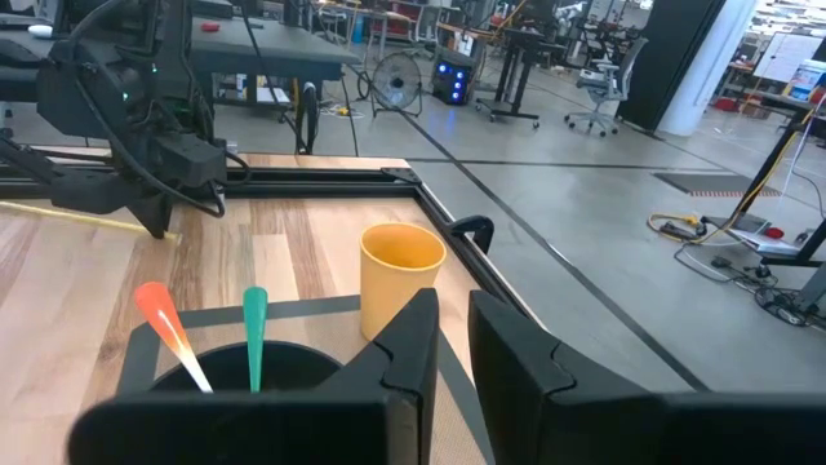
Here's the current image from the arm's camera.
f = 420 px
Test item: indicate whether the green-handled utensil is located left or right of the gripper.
left
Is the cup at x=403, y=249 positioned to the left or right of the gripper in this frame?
left
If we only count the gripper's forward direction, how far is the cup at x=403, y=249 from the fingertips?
around 0.294 m
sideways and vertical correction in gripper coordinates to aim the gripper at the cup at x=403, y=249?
left: 0.021 m / down: 0.107 m
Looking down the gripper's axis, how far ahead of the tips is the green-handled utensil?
around 0.172 m
